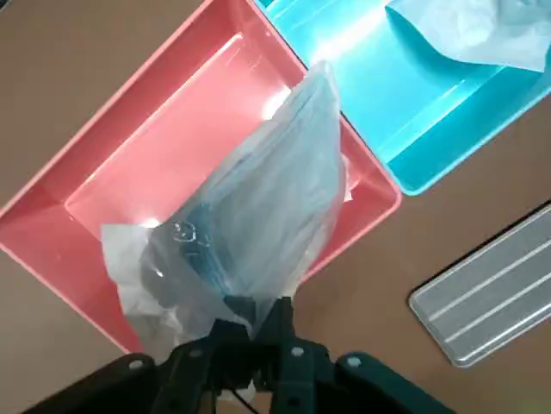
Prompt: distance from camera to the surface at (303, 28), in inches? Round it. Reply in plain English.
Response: The surface at (303, 28) is at a depth of 14 inches.

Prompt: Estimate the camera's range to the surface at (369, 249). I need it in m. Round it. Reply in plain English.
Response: From the lens, the surface at (369, 249) is about 0.43 metres away.

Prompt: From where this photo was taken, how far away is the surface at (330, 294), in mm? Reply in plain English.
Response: Looking through the camera, the surface at (330, 294) is about 448 millimetres away.

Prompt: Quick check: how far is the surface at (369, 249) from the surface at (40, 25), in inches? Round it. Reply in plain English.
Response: distance from the surface at (369, 249) to the surface at (40, 25) is roughly 18 inches

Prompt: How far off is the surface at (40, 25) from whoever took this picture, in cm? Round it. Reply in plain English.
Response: The surface at (40, 25) appears at a camera distance of 36 centimetres.

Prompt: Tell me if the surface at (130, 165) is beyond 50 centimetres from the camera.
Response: no

